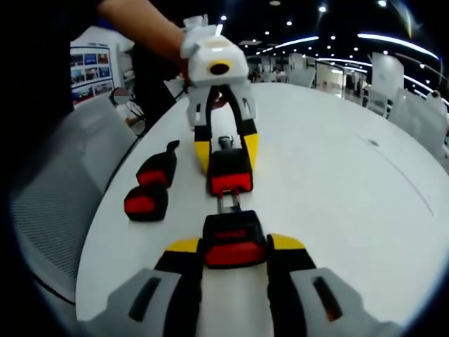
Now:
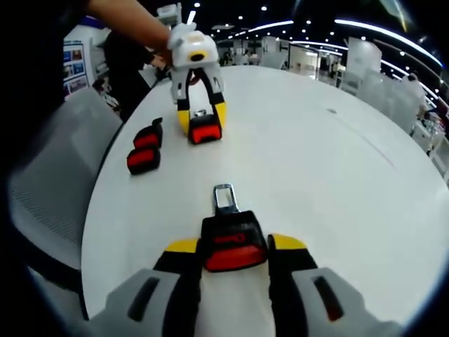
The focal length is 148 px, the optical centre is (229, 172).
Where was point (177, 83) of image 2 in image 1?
[195, 104]
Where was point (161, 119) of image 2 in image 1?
[178, 142]
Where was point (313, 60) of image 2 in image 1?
[339, 77]
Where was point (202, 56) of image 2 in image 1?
[226, 68]
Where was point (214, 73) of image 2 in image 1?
[243, 92]
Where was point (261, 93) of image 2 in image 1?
[296, 117]
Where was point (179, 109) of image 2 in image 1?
[196, 140]
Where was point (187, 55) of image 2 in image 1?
[206, 66]
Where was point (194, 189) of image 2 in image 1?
hidden
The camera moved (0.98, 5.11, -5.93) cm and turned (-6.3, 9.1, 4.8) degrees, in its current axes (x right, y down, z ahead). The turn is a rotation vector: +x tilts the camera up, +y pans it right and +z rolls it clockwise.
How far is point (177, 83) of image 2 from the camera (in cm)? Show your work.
In image 1: (195, 104)
Lens distortion: too large to triangulate
Depth by eye: about 21.7 cm
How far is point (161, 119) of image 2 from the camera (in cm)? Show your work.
In image 1: (178, 142)
Lens distortion: too large to triangulate
Depth by eye: about 33.1 cm
